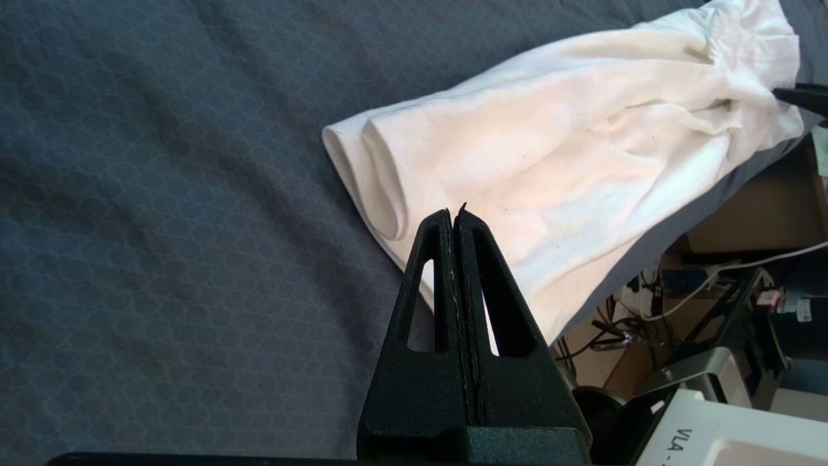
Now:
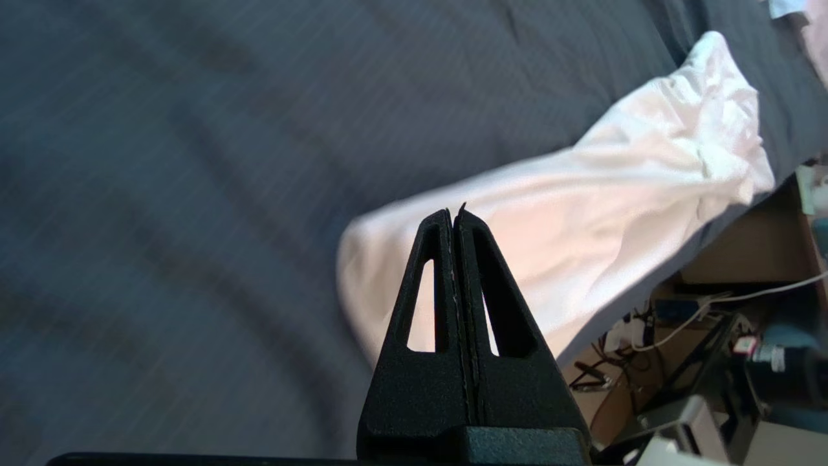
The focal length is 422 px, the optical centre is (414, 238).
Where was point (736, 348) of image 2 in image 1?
[759, 301]
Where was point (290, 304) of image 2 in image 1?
[316, 203]
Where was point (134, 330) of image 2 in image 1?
[143, 215]
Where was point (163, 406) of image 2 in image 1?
[179, 304]
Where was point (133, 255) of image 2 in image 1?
[139, 130]
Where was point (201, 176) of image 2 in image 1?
[213, 51]
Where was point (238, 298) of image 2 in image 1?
[259, 191]
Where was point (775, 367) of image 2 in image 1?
[801, 318]
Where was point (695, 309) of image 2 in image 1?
[703, 278]
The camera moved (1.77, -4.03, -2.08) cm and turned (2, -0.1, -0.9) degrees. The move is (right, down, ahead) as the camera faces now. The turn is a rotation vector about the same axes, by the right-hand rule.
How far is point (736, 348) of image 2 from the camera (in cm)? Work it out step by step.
Match in image 1: (759, 301)
Lens distortion: small
Corrected for the turn = (759, 301) rotated by (-2, 0.1, 0.9) degrees = (761, 322)
Disparity in y = 322 - 348 = -26 px
Pixels from centre = 322 - 238 = 84 px
Depth = (focal length × move down - pixels from centre × move ahead) / disparity = (422 × (-4.03) - 84 × (-2.08)) / (-26) = (-1700.66 - (-174.72)) / (-26) = -1525.94 / (-26) = 58.7 cm
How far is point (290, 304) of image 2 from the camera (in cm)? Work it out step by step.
Match in image 1: (316, 203)
Lens distortion: small
Corrected for the turn = (316, 203) rotated by (-2, 0.1, 0.9) degrees = (317, 216)
Disparity in y = 216 - 304 = -88 px
Pixels from centre = 216 - 238 = -22 px
Depth = (focal length × move down - pixels from centre × move ahead) / disparity = (422 × (-4.03) - (-22) × (-2.08)) / (-88) = (-1700.66 - 45.76) / (-88) = -1746.42 / (-88) = 19.8 cm
